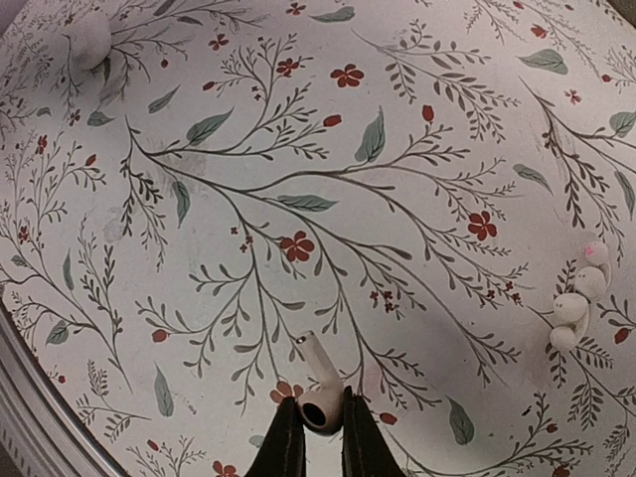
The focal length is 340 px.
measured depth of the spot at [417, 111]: 16.0cm
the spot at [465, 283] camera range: 14.4cm
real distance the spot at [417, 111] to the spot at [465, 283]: 8.8cm
